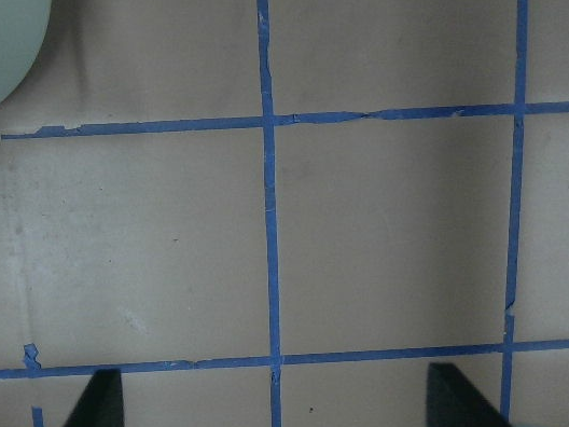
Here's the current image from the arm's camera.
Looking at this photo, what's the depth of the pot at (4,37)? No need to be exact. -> About 14 in
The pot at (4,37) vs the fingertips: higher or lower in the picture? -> Higher
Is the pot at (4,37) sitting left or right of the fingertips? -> Left
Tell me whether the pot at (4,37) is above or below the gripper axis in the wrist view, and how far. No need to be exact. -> 6 in up
